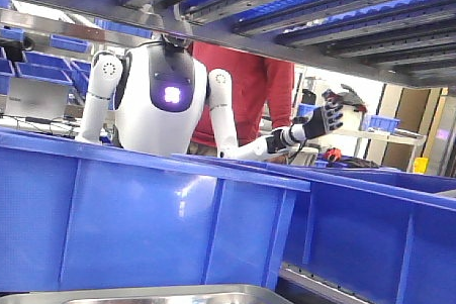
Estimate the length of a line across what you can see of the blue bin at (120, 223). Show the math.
Real size: about 17.0 cm
Edges: (120, 286), (121, 149)
Size in pixels = sqrt((121 - 120)^2 + (286 - 149)^2) = 137 px
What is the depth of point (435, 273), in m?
0.643
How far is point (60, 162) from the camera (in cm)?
53.8
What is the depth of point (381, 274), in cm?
71.0
